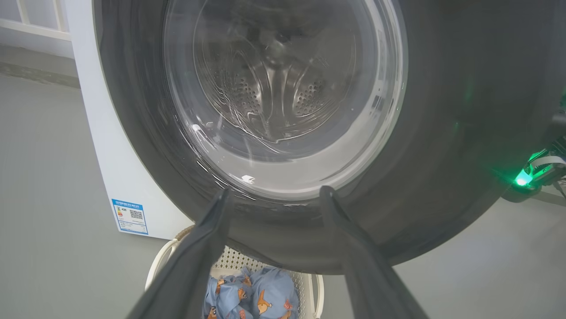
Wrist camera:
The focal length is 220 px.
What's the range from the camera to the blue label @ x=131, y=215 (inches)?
18.7
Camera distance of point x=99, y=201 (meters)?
0.579
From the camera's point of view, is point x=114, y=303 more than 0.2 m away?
Yes.
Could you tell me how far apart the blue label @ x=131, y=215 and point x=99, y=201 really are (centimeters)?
19.5
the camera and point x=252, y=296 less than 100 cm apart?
Yes.
